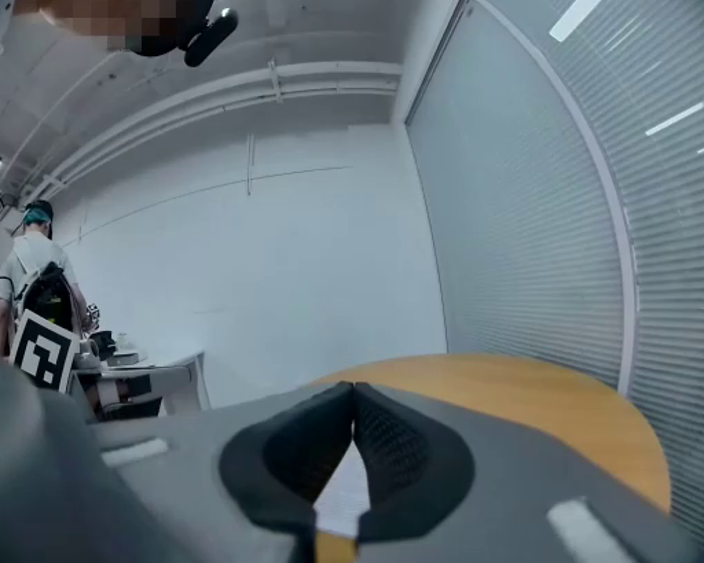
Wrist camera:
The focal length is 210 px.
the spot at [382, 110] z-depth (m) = 1.8
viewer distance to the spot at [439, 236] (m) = 1.3
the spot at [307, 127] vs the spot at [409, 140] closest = spot at [409, 140]
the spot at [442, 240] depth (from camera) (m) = 1.3
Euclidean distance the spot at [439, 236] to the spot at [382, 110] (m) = 1.6
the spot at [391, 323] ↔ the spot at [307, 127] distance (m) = 2.0
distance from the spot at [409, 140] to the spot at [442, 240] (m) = 0.9
